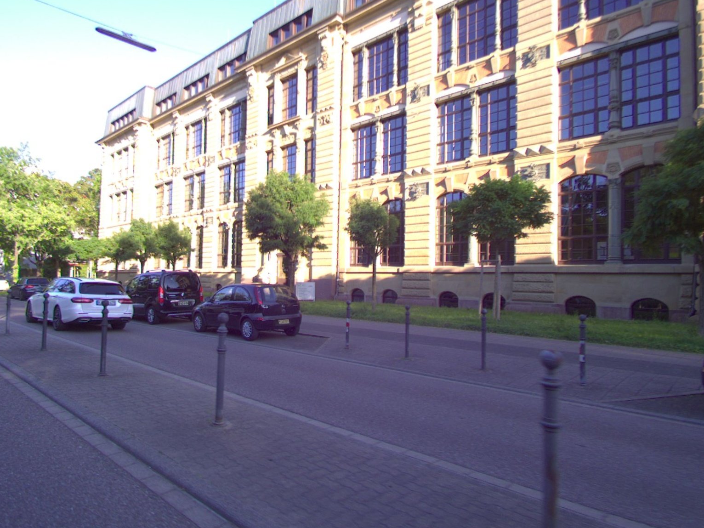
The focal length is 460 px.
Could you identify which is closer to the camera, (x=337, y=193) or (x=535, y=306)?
(x=535, y=306)

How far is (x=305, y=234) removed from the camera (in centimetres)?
2061

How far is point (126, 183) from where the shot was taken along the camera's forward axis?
4568cm

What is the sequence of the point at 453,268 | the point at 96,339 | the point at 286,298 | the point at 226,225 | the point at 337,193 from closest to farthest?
1. the point at 96,339
2. the point at 286,298
3. the point at 453,268
4. the point at 337,193
5. the point at 226,225

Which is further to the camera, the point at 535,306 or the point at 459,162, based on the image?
the point at 459,162

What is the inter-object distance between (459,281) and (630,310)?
672 centimetres

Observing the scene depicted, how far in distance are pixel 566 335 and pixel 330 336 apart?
6.21 meters

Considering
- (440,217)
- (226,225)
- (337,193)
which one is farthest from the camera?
(226,225)

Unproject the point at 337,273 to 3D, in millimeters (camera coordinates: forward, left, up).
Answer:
(26746, 875, -523)

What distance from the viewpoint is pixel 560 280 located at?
19.2 meters

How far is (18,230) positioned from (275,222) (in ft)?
87.0

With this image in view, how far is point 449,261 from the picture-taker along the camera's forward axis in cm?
2337

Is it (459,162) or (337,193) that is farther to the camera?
(337,193)

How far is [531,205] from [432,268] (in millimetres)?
8718

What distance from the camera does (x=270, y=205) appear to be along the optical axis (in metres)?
20.1

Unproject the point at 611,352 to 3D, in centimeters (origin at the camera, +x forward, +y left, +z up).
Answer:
(1022, -543, -180)

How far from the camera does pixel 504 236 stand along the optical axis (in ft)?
48.5

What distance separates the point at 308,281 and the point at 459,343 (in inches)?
694

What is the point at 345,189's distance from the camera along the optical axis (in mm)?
26813

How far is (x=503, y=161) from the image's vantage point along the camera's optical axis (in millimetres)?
20974

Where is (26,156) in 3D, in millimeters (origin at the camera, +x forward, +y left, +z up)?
(42114, 31849, 10303)

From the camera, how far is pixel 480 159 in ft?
70.6

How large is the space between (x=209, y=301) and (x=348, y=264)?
14748mm
